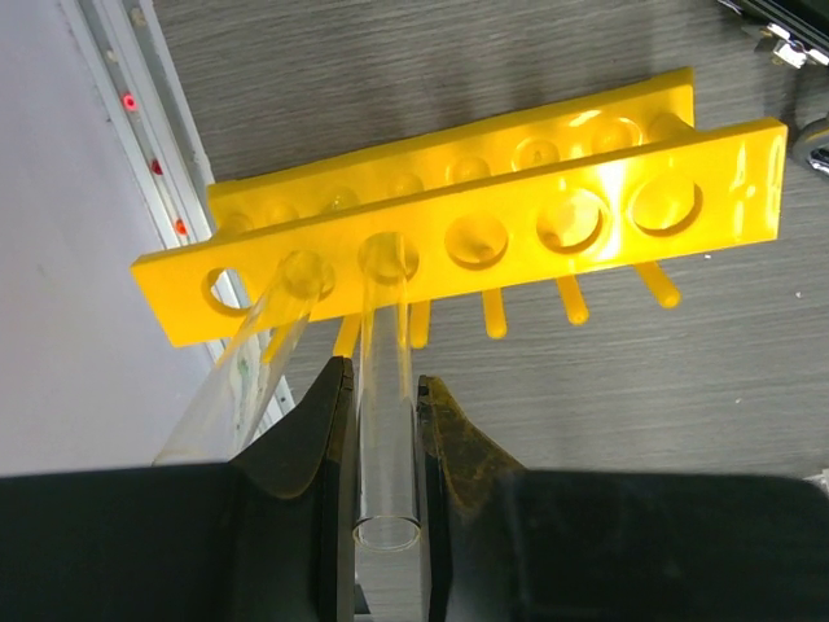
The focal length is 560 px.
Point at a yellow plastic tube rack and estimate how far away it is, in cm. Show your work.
Location: (575, 187)
Edge pixels: (157, 315), (782, 162)
Apparent size = √((782 − 157)² + (315 − 162)²) = 643 px
True size ≈ 22.3 cm
Distance from the camera = focal length × true size / apparent size = 560 × 22.3 / 643 = 19.4 cm
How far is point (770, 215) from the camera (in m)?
0.181
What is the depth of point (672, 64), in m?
0.242
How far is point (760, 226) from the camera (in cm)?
18.3
